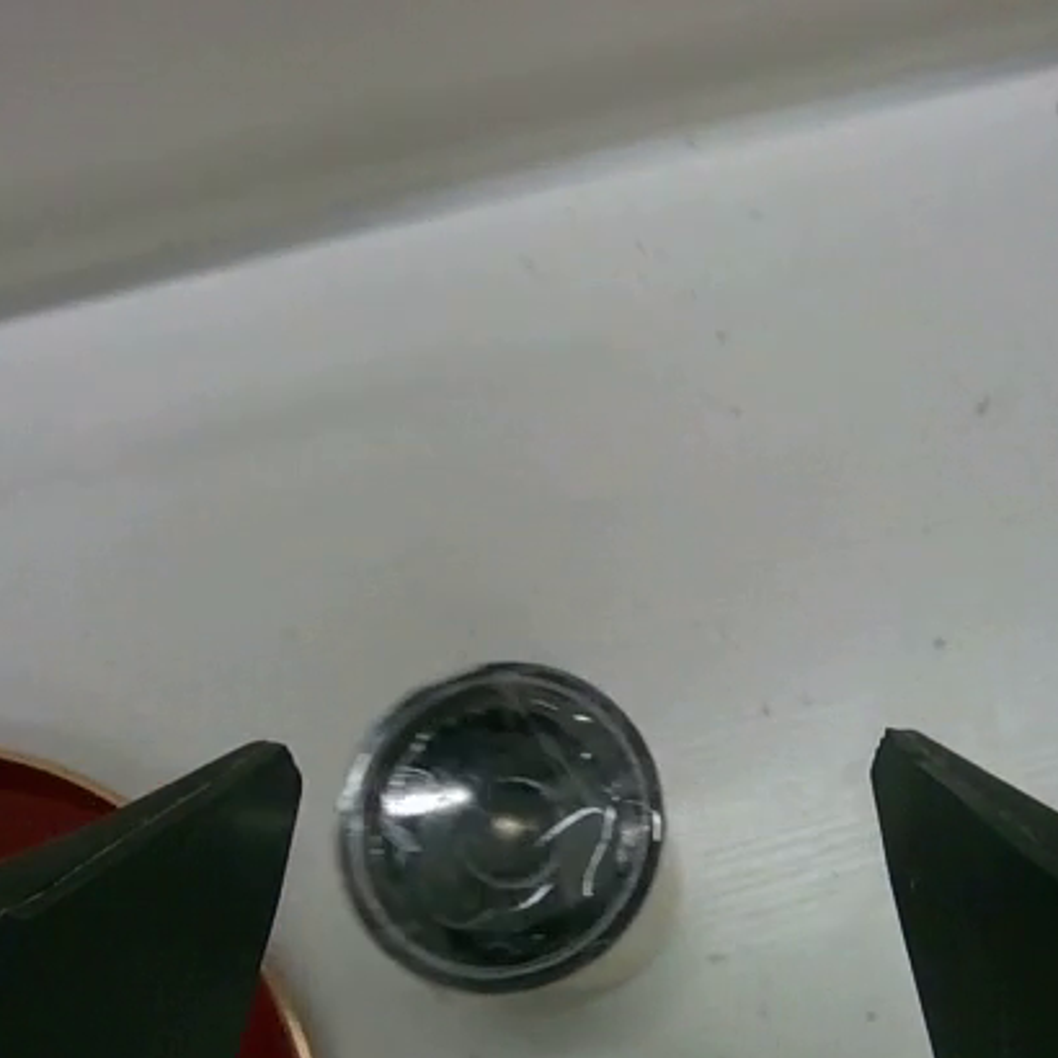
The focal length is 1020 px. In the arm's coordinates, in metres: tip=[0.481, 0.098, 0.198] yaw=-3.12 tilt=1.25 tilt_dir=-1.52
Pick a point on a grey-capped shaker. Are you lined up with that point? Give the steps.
Grey-capped shaker: at (509, 821)
Going straight down, the gripper lands at: (615, 820)
Offset right in the picture ≈ -0.020 m
Offset up in the picture ≈ 0.000 m
Picture right, in the arm's axes = (cos(yaw), sin(yaw)) = (cos(-3.12), sin(-3.12)) = (-1.000, -0.022)
Picture up, in the arm's axes = (-sin(yaw), cos(yaw)) = (0.022, -1.000)
Move = offset right * picture right + offset up * picture up = -0.020 * (-1.000, -0.022) + 0.000 * (0.022, -1.000) = (0.020, 0.000) m
Target = tip + move = (0.481, 0.098) + (0.020, 0.000) = (0.501, 0.098) m
Distance to move = sqrt(0.020^2 + 0.000^2) = 0.02000 m
Lined up (within 0.02 m)? 0.02000 >= 0.02, so no
